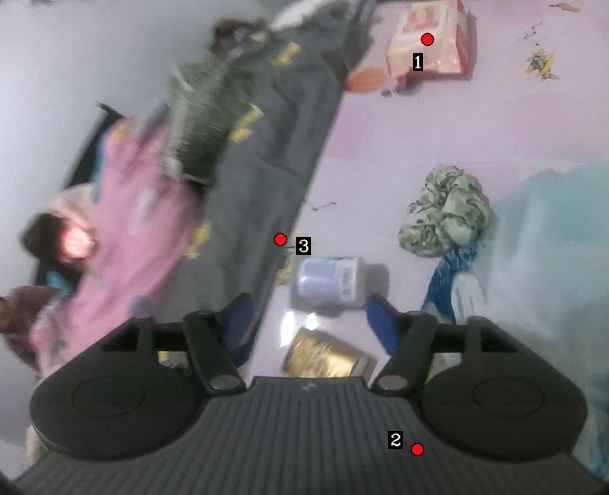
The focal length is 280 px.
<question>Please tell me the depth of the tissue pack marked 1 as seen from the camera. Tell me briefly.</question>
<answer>28.4 cm or so.</answer>
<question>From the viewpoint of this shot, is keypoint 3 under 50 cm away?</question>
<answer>yes</answer>
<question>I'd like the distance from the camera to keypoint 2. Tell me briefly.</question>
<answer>Around 3.8 cm.</answer>
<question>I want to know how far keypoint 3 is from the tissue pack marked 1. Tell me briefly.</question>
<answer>approx 32.8 cm</answer>
